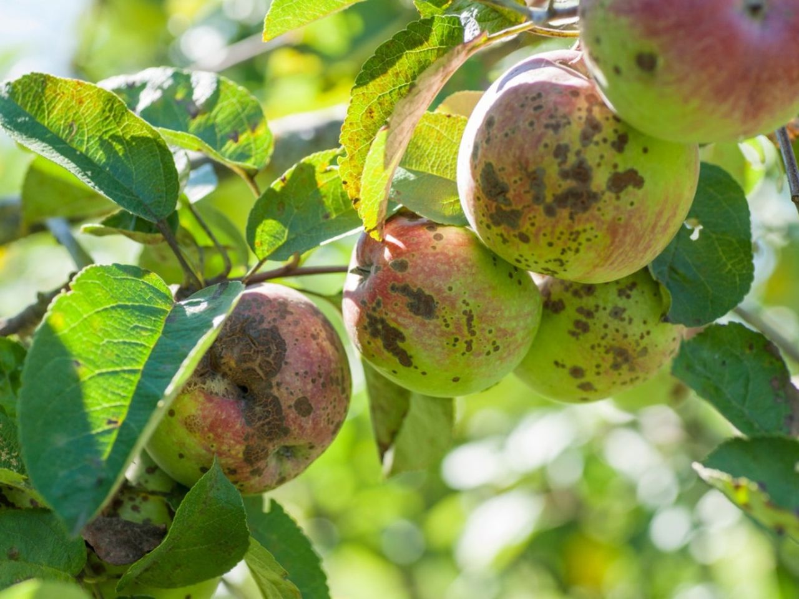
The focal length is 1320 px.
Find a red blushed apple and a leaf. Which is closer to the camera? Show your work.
Red blushed apple: at (259, 395), depth: about 38.4 cm
Leaf: at (107, 379), depth: about 32.4 cm
Depths: 32.4 < 38.4
Answer: leaf
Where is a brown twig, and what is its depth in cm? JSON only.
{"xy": [179, 254], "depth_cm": 40.3}
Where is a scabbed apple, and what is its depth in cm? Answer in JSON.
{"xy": [568, 175], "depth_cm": 34.0}
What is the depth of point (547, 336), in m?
0.41
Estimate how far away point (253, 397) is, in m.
0.39
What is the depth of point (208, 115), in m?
0.45
